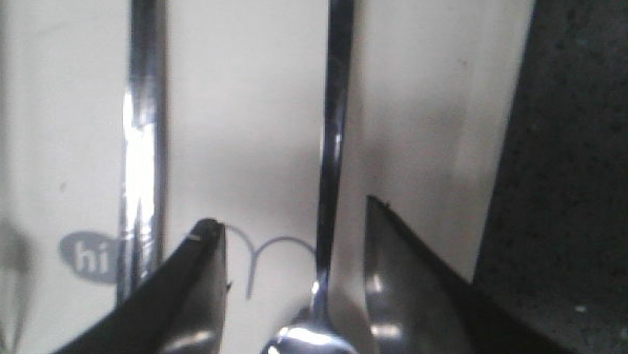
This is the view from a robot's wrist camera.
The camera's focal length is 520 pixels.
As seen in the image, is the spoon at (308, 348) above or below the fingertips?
below
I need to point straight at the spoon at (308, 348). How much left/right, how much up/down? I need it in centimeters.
right by 0.3 cm, down by 5.7 cm
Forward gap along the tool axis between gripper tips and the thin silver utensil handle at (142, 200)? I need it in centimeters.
5.5 cm
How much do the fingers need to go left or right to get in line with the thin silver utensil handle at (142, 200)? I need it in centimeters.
left by 5.2 cm
